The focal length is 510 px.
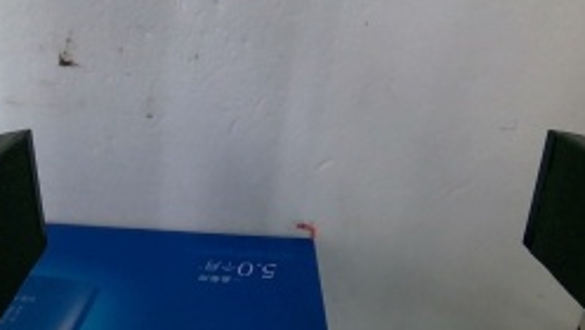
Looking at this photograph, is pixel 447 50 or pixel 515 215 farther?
pixel 515 215

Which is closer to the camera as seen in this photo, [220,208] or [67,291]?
[67,291]

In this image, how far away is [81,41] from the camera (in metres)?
0.21

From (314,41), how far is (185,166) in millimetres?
81

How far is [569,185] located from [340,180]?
0.492 ft

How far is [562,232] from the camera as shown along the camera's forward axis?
0.10 metres

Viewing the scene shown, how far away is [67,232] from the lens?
23.8cm

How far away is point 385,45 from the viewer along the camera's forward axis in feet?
0.71

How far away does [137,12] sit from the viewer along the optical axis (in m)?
0.20

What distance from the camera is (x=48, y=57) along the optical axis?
0.21 metres

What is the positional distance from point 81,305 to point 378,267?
14.1cm

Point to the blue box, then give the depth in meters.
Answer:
[199,328], 0.190 meters

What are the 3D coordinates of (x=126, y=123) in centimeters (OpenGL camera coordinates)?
(-7.5, 1.8, -22.3)

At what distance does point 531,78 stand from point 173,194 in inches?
6.54

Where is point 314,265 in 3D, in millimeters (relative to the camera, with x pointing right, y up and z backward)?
(9, -44, -233)

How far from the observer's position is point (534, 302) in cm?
27.5

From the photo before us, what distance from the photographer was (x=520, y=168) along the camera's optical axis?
24.4 cm
